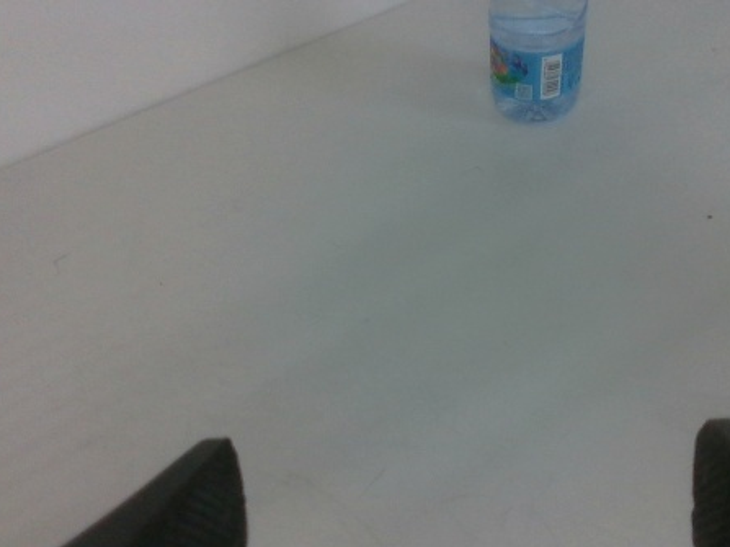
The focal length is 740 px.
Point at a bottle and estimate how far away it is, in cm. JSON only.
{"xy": [538, 57], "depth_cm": 49.0}
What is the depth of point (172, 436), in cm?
40.2
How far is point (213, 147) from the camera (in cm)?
57.1
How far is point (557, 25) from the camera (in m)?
0.481
